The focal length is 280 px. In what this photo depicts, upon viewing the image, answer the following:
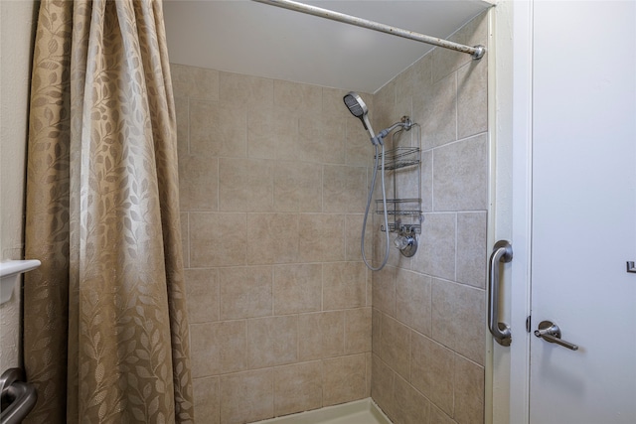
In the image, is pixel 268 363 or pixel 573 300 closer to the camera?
pixel 573 300

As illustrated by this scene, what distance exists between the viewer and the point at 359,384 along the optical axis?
1730 mm

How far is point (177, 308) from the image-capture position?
768mm

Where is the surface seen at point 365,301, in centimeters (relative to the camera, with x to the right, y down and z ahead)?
(29, 56, 175)

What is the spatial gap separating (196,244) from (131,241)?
30.9 inches

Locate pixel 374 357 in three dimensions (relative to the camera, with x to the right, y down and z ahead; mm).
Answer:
(346, 901, 1731)

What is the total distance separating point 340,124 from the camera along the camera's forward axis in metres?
1.71

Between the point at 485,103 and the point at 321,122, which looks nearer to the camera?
the point at 485,103

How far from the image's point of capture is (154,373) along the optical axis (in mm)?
677

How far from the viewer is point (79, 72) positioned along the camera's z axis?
66 cm

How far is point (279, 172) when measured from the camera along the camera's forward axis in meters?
1.59

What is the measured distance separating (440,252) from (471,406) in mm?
581

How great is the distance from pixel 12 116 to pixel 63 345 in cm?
52

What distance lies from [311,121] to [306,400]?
1627 mm

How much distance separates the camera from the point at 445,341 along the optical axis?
118 cm

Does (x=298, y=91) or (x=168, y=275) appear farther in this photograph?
(x=298, y=91)

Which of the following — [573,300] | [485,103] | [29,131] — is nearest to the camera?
[29,131]

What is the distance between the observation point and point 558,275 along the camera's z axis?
80cm

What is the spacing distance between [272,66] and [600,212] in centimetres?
143

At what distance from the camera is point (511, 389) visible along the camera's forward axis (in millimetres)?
922

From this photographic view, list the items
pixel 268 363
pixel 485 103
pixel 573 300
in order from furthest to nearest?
pixel 268 363, pixel 485 103, pixel 573 300

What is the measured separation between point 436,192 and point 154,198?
1.08 m

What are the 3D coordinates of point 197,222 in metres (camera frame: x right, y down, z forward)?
(-0.62, 0.06, 1.45)
